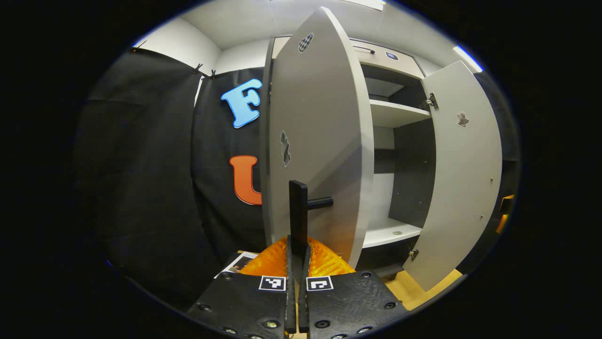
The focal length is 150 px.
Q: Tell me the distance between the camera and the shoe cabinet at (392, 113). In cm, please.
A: 35.4 centimetres
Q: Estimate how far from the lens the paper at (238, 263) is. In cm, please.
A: 49.4 centimetres
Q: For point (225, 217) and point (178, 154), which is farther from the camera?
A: point (225, 217)
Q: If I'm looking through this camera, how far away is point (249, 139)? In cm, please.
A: 71.1 centimetres
